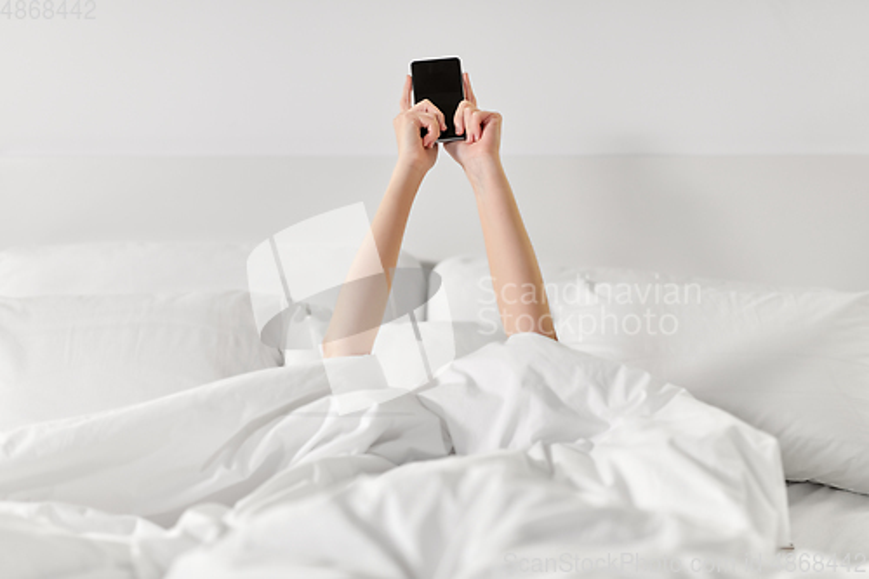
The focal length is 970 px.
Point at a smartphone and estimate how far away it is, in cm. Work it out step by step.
Pixel: (440, 89)
Edge pixels: (431, 59), (454, 139)
Span in pixels = √((454 − 431)² + (139 − 59)²) = 83 px
Physical span ≈ 14.0 cm
Distance from the camera = focal length × physical span ÷ span in pixels = 970 × 14.0 ÷ 83 = 163.6 cm
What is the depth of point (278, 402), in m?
1.234
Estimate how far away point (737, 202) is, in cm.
183.5
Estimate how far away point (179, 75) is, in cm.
186.2
